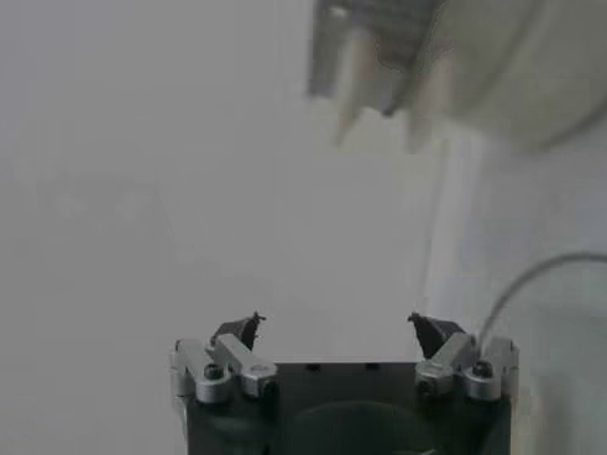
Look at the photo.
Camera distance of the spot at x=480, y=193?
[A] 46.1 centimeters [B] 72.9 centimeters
A
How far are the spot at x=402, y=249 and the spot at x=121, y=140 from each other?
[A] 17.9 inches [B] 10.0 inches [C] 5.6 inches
A
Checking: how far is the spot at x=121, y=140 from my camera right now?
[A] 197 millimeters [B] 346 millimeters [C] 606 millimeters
C
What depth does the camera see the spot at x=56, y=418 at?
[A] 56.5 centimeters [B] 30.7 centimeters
A
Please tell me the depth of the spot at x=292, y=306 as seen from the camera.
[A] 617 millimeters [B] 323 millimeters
A
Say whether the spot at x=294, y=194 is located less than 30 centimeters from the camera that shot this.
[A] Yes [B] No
B
